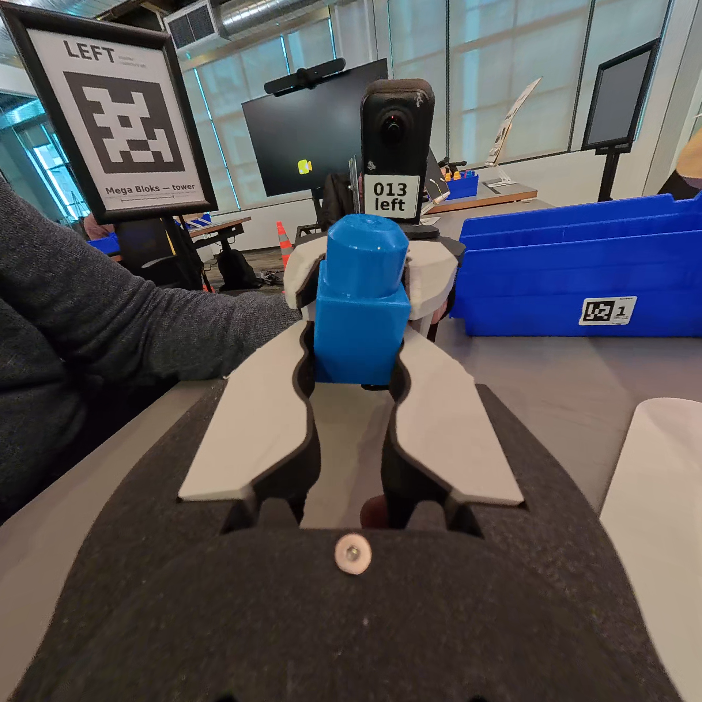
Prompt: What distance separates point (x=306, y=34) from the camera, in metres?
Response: 3.838 m

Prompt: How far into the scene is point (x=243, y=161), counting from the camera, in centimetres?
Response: 486.1 cm

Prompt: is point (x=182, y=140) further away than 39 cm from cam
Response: yes

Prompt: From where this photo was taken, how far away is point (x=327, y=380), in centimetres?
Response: 11.8 cm

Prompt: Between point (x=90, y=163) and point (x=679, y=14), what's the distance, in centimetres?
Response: 555.0 cm

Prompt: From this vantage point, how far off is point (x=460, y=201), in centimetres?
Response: 164.7 cm

